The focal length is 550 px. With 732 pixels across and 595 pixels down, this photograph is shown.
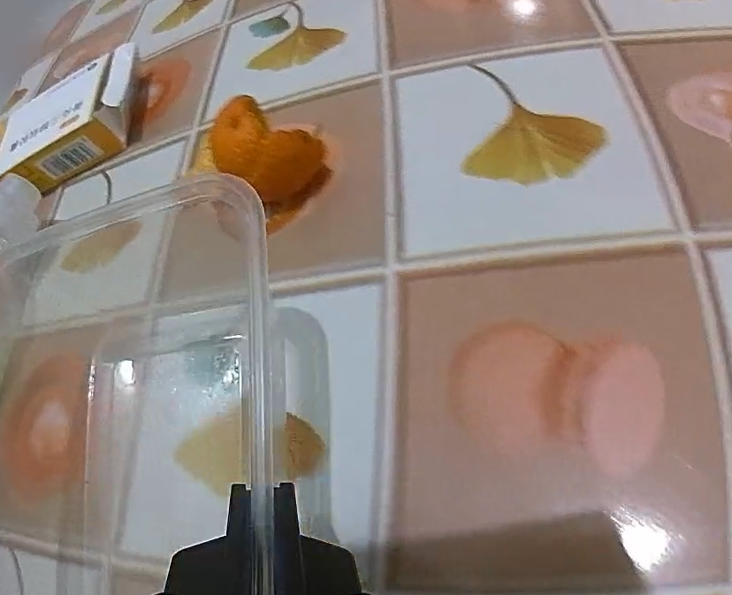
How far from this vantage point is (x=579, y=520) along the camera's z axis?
0.121 m

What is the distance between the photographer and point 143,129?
0.881ft

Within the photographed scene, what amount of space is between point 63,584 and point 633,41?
30.7 centimetres

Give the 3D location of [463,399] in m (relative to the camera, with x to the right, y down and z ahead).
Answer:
(0.027, 0.027, 0.147)

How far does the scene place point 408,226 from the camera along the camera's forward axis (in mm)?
179

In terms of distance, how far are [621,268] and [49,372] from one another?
0.220m

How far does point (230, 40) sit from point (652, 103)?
22.3 cm

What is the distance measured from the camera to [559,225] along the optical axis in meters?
0.161

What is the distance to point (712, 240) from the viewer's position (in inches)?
5.57

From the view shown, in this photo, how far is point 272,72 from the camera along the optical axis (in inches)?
9.82

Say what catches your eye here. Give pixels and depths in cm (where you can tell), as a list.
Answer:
- clear plastic container (114, 409)
- table (565, 365): 14.1 cm

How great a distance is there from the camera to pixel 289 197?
204 mm

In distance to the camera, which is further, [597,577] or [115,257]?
[115,257]

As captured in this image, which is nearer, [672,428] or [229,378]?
[672,428]

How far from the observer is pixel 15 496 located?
18.2 cm

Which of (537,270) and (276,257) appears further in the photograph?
(276,257)

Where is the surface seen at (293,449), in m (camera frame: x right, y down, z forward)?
(-0.021, 0.045, 0.156)

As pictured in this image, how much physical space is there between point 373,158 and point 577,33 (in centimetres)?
10.6
